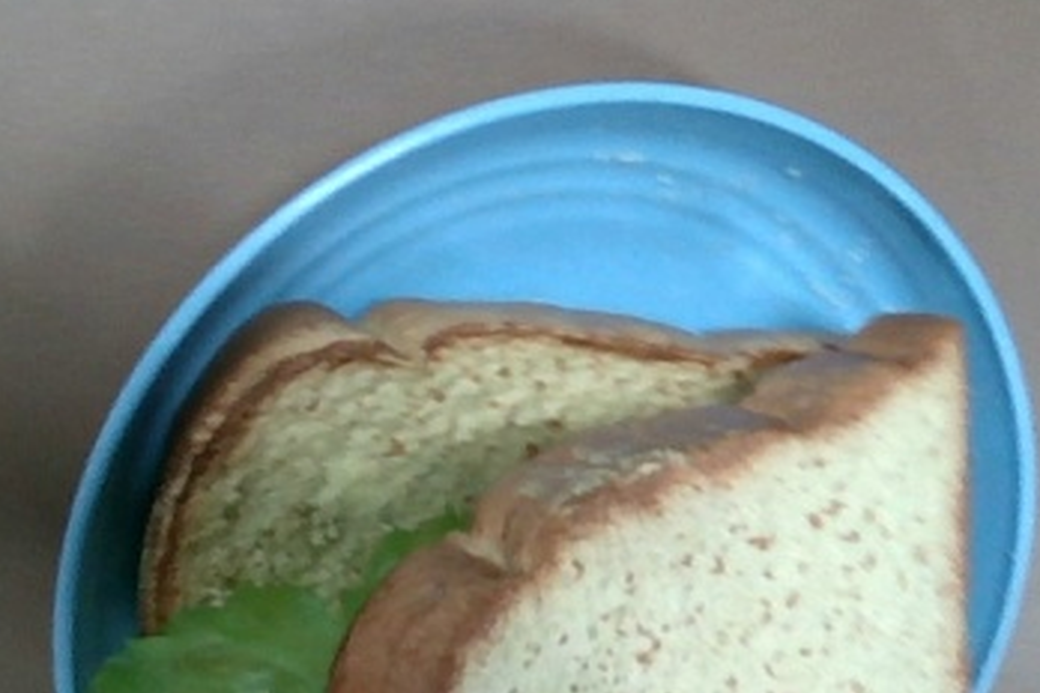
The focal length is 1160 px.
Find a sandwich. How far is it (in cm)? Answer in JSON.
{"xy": [590, 592], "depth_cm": 15.3}
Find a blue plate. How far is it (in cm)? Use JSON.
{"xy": [682, 204], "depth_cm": 21.8}
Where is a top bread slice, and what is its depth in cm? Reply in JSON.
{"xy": [676, 679], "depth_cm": 16.4}
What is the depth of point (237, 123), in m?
0.198
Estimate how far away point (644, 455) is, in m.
0.160
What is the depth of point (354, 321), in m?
0.198
